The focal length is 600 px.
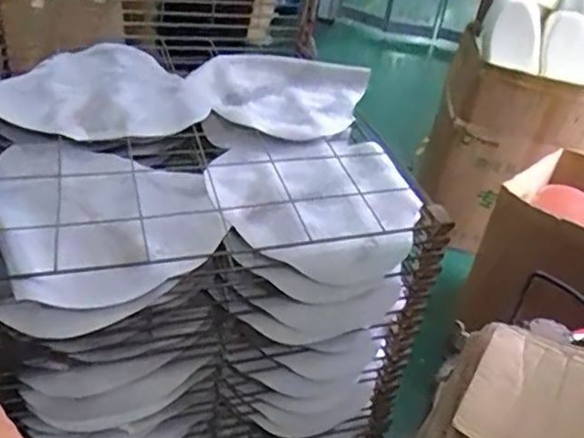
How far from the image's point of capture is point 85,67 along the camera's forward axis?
3.707 feet

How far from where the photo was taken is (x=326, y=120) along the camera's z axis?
41.49 inches

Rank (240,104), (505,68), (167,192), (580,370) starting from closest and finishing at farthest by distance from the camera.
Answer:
(167,192) → (580,370) → (240,104) → (505,68)

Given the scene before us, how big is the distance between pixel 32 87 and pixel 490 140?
181.1 cm

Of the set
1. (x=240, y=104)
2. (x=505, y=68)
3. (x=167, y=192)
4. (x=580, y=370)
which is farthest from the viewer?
(x=505, y=68)

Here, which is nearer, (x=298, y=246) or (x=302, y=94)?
(x=298, y=246)

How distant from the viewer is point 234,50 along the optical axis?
1255 millimetres

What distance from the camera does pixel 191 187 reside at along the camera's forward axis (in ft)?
2.877

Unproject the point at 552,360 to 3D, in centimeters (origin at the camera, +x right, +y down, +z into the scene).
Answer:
(41.6, 22.7, 94.9)

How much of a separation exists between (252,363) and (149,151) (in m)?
0.364

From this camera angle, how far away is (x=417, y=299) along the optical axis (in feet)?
2.920

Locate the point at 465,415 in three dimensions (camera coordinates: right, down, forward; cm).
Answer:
(24.3, 27.5, 83.0)

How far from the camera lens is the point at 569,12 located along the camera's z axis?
7.914 feet

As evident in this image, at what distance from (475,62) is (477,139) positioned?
0.994 ft

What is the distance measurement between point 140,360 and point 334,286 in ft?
0.901

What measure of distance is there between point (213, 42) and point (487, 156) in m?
1.438

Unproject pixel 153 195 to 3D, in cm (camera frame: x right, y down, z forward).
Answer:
(-18.7, -3.1, 82.1)

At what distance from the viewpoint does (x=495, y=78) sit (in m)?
2.429

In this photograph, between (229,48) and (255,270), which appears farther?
(229,48)

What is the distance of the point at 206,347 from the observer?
83.0 centimetres

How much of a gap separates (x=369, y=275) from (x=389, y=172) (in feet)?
0.759

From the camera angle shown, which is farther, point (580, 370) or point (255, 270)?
point (580, 370)

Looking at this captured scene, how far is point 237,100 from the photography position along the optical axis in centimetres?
106.7
